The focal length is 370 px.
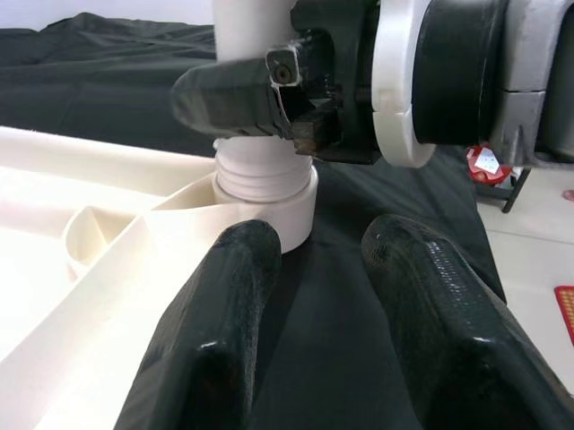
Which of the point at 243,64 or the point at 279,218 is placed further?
the point at 279,218

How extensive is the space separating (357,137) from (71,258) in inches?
5.10

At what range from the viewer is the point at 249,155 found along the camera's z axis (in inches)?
6.45

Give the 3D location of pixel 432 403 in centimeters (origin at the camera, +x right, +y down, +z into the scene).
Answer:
(2.4, 3.2, 6.2)

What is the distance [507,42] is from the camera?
0.091 m

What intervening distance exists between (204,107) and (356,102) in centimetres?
5.9

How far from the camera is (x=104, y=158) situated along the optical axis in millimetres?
217

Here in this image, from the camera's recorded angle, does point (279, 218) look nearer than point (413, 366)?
No

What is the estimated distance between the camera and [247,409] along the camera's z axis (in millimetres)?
64

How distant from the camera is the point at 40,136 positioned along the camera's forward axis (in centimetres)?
22.8

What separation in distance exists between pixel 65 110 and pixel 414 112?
302mm

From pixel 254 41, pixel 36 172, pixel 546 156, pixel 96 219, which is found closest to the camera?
pixel 546 156

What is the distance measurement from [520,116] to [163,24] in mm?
623

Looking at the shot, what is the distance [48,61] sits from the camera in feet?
1.304

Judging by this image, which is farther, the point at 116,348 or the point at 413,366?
the point at 116,348

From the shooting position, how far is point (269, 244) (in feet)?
0.297

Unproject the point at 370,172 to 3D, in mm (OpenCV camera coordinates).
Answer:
(56, -29, 256)

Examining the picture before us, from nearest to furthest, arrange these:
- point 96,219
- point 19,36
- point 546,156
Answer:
point 546,156 < point 96,219 < point 19,36

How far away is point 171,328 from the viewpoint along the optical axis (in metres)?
0.060

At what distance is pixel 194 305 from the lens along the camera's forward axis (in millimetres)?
61

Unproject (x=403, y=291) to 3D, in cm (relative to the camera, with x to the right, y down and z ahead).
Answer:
(2.2, 1.5, 7.2)

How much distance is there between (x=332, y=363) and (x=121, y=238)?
10.0cm
